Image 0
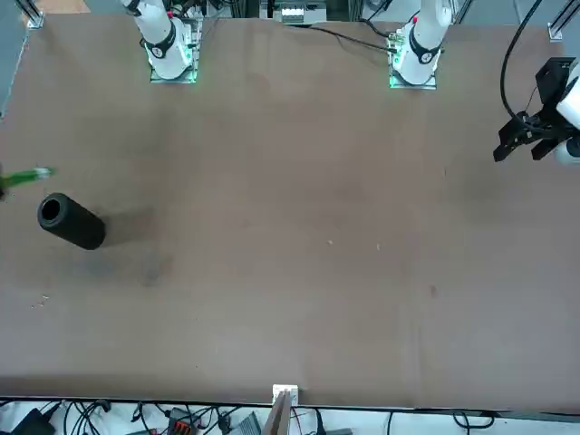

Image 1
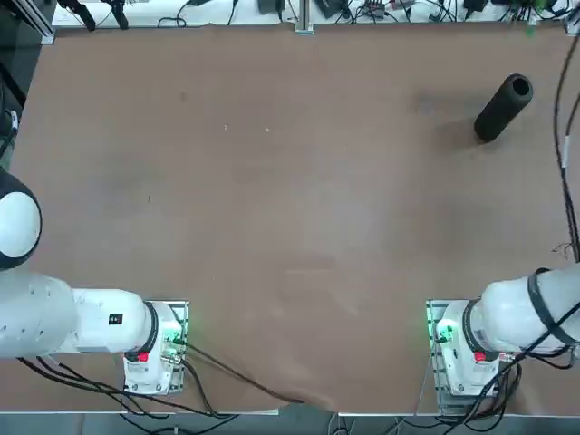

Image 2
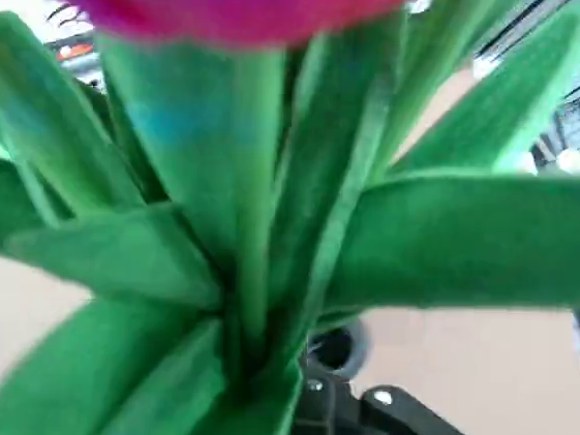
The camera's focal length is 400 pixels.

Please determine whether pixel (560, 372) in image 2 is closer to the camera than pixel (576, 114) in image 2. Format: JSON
{"estimate": true}
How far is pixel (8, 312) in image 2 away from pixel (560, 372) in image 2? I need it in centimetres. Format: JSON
{"estimate_cm": 92.6}
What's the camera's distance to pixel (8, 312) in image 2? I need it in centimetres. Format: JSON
{"estimate_cm": 60.3}
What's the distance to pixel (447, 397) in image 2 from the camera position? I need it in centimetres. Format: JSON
{"estimate_cm": 68.1}
